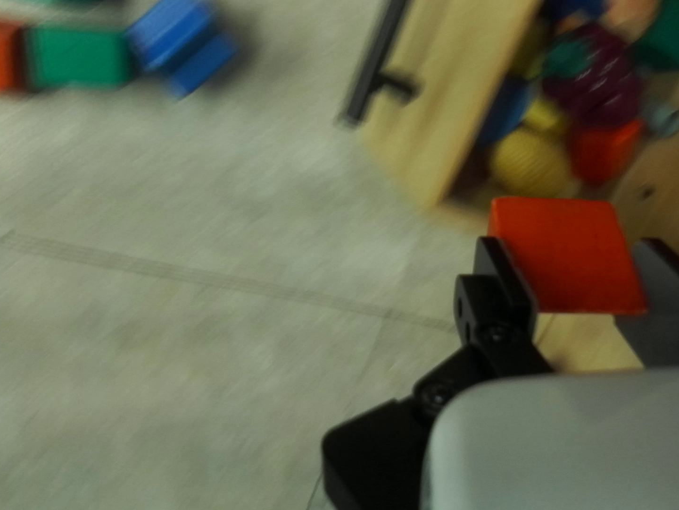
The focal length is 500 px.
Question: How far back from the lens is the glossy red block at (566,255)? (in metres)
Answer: 0.150 meters

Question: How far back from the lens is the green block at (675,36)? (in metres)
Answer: 0.298 meters

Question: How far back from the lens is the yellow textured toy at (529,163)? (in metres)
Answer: 0.314 meters

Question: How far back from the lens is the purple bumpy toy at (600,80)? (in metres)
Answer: 0.279 meters

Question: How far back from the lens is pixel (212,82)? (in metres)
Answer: 0.310 meters

